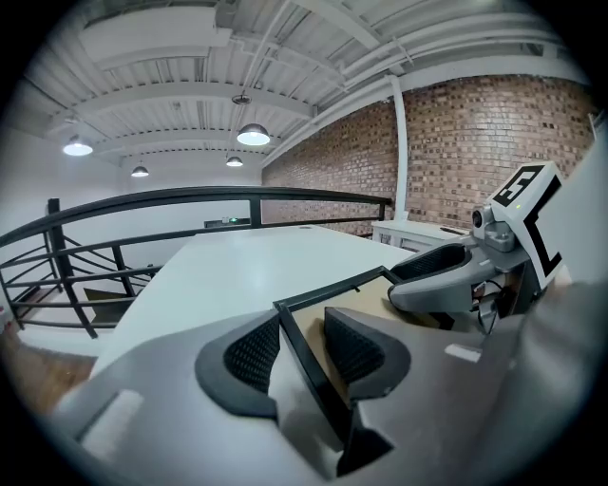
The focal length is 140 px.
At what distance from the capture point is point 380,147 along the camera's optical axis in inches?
63.72

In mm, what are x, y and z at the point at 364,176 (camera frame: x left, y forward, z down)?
(-887, 1925, -947)

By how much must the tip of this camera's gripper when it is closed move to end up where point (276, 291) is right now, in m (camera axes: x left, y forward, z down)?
(0.048, 0.091, 0.023)

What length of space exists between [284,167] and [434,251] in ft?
14.513

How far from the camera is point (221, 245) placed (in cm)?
40.8

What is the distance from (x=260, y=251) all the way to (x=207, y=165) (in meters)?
5.968

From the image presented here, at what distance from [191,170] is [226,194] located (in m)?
5.464

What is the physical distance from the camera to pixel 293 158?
348.1cm

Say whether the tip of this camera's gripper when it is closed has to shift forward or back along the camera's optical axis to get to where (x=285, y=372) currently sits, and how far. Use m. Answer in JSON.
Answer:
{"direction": "back", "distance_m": 0.020}

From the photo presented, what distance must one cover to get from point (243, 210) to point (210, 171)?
1997 millimetres

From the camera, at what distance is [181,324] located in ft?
0.383

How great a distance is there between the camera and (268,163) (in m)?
4.968

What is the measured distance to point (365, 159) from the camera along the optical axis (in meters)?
1.860

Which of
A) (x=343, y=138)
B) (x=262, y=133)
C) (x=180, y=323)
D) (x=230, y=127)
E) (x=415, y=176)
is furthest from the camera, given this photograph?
(x=230, y=127)

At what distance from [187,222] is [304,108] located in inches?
201.73

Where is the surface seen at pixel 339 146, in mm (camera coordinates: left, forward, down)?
(-618, 2208, -1634)

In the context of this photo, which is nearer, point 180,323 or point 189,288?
point 180,323

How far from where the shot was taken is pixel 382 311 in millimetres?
125

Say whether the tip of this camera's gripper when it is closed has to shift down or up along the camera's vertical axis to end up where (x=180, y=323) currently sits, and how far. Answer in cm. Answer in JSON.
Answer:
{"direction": "down", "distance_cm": 4.0}

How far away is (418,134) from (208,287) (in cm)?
217.4

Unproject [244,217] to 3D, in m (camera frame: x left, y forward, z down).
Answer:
(2.492, 5.714, -0.933)

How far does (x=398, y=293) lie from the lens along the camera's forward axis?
0.111 meters

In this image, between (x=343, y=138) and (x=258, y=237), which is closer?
(x=258, y=237)

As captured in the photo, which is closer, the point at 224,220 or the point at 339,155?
the point at 339,155

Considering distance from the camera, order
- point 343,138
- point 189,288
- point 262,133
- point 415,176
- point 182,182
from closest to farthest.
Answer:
point 189,288 < point 415,176 < point 262,133 < point 343,138 < point 182,182

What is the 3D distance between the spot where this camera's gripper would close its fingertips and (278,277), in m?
0.142

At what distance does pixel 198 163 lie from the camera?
13.603ft
